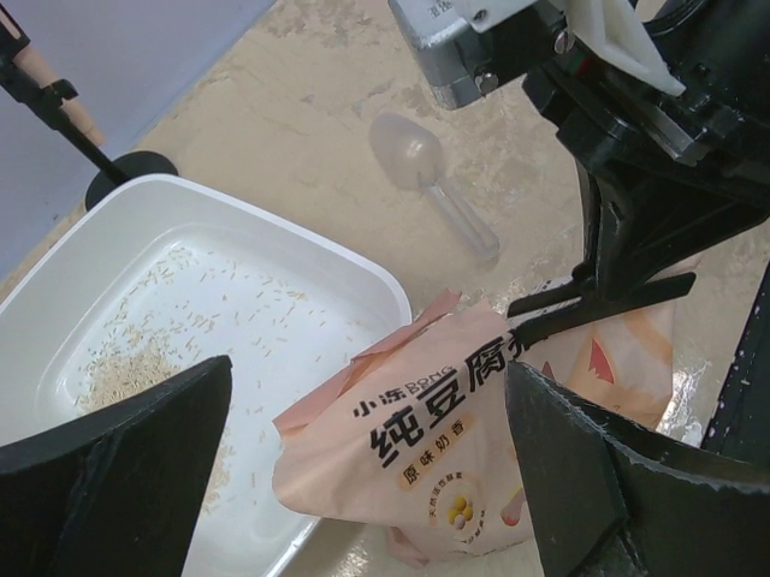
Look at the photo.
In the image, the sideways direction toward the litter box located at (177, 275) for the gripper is left.
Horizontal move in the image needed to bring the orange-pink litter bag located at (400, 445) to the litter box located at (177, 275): left.
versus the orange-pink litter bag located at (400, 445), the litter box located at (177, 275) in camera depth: farther
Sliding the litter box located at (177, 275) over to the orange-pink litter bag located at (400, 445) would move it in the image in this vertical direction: down.
